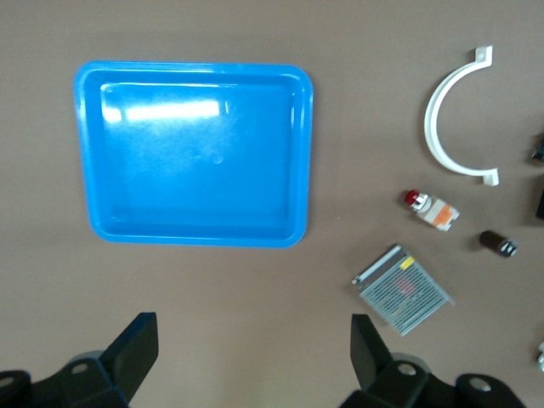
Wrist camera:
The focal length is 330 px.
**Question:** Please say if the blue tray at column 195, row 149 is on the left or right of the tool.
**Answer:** Left

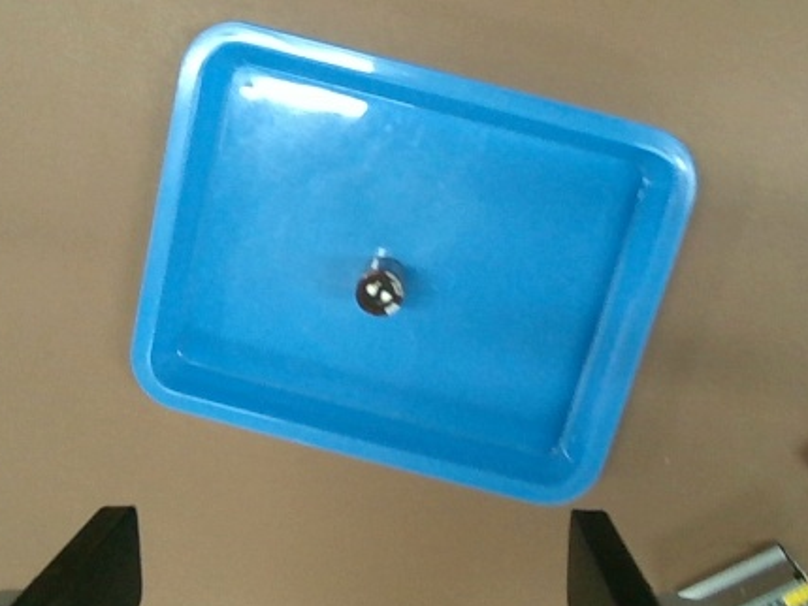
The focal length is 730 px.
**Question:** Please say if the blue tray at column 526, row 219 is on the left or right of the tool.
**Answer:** Right

